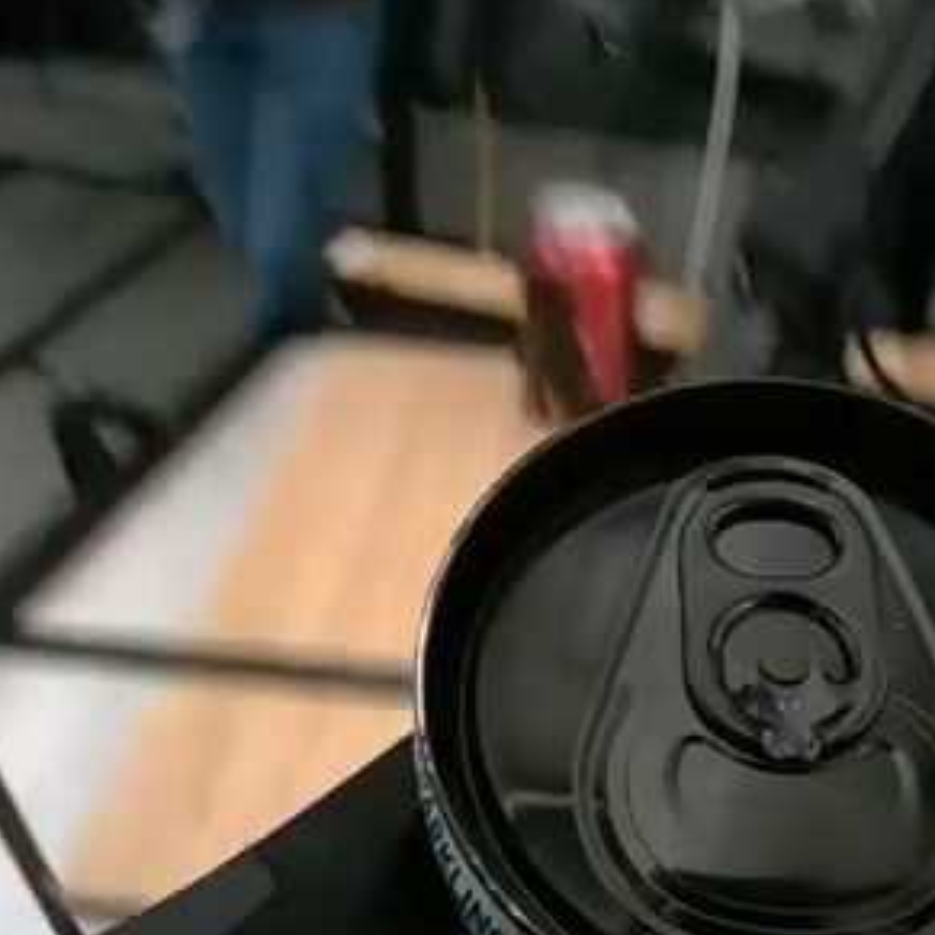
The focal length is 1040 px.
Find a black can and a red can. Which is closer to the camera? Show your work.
Black can: pixel (792, 747), depth ≈ 7.5 cm
Red can: pixel (586, 261), depth ≈ 52.9 cm
Comparison: 7.5 < 52.9
Closer to the camera: black can
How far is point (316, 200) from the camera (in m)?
1.722
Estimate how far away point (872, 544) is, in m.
0.084
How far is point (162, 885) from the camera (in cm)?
37.3
